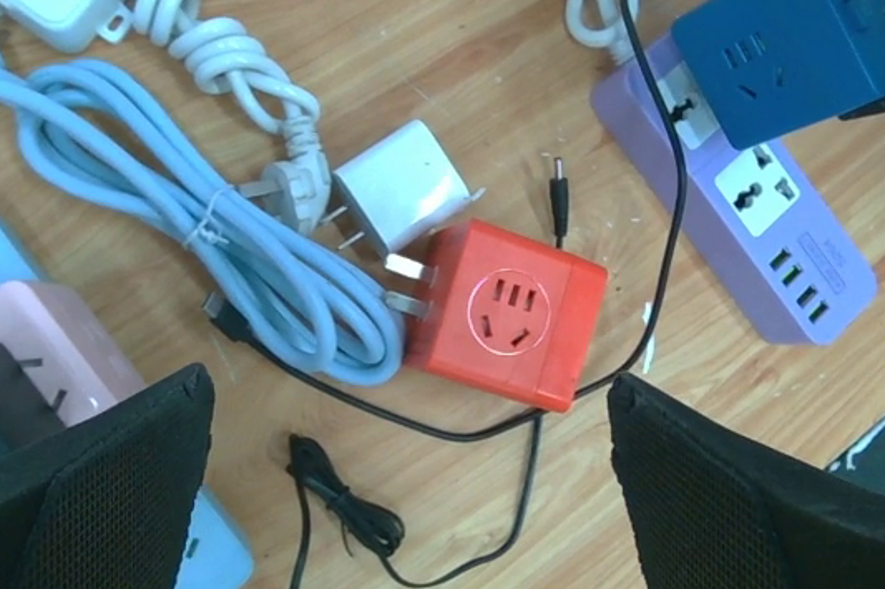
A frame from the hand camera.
How far left or right should I steer the arm to line up with the teal charger cube at (809, 37)? No need to be exact.

About 14 centimetres right.

Where along the depth axis is the teal charger cube at (809, 37), counting from the camera? No need to be exact.

Close to 25 centimetres.

